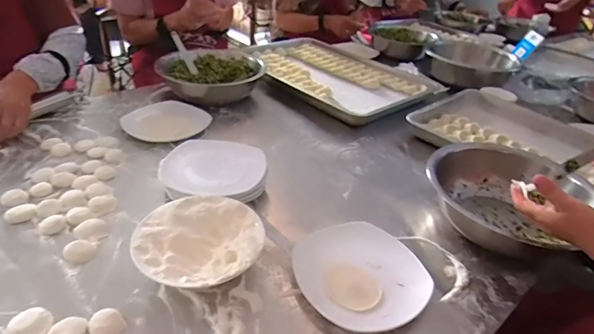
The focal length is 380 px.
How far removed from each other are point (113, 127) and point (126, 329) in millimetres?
544

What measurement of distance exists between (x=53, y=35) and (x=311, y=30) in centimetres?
103.9

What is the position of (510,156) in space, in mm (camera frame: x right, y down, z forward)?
(421, -20, 750)

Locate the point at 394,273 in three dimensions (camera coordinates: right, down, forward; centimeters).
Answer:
(14.2, 15.5, 55.6)

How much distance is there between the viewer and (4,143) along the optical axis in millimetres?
791

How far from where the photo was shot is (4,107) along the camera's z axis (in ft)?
2.538

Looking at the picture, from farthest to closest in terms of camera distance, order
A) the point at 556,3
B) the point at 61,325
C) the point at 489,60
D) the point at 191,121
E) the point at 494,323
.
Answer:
the point at 556,3 → the point at 489,60 → the point at 191,121 → the point at 494,323 → the point at 61,325

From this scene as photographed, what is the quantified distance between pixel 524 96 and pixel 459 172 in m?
0.714

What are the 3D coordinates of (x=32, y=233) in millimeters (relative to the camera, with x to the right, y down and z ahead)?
(-401, 101, 575)

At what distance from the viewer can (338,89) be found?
1.190 metres

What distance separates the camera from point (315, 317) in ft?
1.646

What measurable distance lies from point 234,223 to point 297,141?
363 mm

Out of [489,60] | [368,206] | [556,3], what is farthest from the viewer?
[556,3]

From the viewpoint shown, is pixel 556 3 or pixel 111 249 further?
pixel 556 3

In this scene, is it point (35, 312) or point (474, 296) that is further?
point (474, 296)

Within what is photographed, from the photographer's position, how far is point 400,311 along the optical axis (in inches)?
19.88

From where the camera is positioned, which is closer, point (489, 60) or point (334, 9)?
point (489, 60)

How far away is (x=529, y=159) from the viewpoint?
2.439 feet

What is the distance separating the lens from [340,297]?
506 mm

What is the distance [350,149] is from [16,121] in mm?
713

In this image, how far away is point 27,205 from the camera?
61.4 centimetres

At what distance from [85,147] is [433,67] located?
1132 mm

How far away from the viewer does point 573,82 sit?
1307 mm
